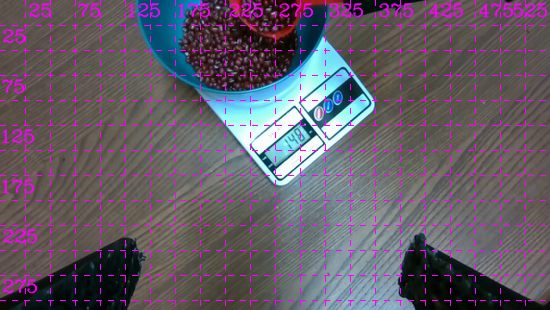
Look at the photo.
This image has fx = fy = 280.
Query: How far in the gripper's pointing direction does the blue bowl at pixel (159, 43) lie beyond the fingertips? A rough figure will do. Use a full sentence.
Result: The axial distance from the jaws to the blue bowl at pixel (159, 43) is 20 centimetres.
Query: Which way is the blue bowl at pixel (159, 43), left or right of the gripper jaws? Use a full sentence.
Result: Relative to the end effector, the blue bowl at pixel (159, 43) falls on the left.
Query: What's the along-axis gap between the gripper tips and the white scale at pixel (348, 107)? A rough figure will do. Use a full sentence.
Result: The approach-axis offset between the TCP and the white scale at pixel (348, 107) is 24 centimetres.
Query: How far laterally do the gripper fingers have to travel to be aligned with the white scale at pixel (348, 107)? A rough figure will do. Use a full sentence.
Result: The left/right displacement of the white scale at pixel (348, 107) relative to the tool tip is 8 centimetres to the right.
